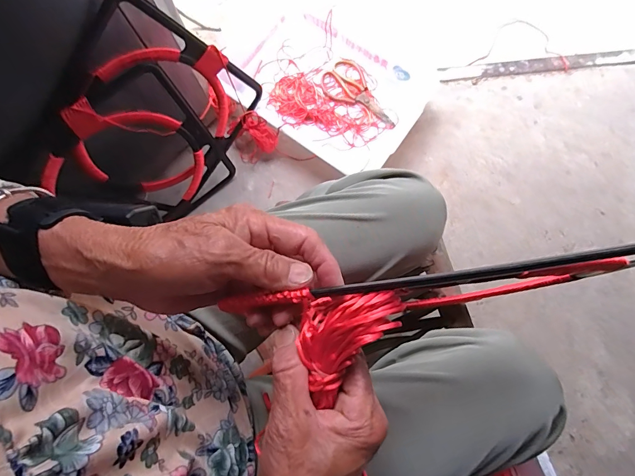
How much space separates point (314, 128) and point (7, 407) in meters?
0.759

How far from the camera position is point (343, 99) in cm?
85.6

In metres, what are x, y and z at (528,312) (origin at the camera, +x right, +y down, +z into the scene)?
(0.436, 0.154, 0.768)

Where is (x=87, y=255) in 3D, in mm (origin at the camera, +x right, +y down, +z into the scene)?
(-133, 10, 220)

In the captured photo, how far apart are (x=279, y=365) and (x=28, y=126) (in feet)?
1.815

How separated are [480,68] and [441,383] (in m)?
0.818

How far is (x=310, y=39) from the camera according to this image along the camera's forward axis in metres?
0.869

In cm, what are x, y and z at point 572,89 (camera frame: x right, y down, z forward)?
(60.3, -35.1, 86.6)

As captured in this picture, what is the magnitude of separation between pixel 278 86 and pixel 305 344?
2.478ft

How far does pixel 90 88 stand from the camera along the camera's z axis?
1.756ft

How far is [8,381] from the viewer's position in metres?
0.187

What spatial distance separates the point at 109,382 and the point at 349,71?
0.812m

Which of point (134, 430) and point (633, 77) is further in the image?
point (633, 77)

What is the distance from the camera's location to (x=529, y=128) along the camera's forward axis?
2.782ft

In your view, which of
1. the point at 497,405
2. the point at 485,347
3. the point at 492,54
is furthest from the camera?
the point at 492,54

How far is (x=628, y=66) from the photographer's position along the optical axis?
87.3cm

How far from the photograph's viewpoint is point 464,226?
2.706 ft

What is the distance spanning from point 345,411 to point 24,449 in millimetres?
157

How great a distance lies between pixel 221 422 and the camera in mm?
317

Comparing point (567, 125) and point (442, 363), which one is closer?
point (442, 363)

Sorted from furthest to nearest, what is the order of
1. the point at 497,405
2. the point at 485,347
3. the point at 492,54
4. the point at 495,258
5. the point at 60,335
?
the point at 492,54
the point at 495,258
the point at 485,347
the point at 497,405
the point at 60,335

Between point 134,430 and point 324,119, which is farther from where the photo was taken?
point 324,119

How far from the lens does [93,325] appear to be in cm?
26.2
